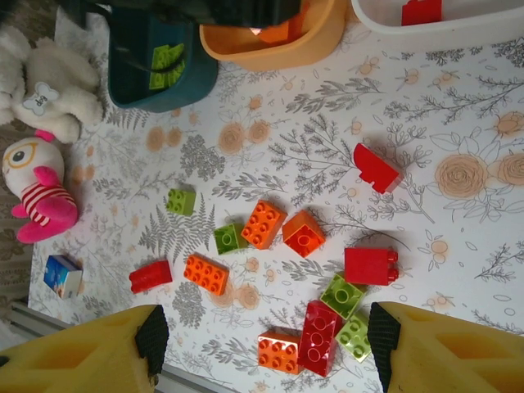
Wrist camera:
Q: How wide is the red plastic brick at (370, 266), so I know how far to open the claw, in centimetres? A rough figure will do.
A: 3 cm.
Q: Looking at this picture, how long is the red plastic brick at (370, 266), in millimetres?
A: 45 mm.
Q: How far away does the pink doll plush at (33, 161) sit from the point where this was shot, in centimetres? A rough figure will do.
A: 55 cm.
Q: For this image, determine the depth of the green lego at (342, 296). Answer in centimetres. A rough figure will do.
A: 31 cm.
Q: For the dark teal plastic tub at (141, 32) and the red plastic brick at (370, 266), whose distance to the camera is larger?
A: The dark teal plastic tub.
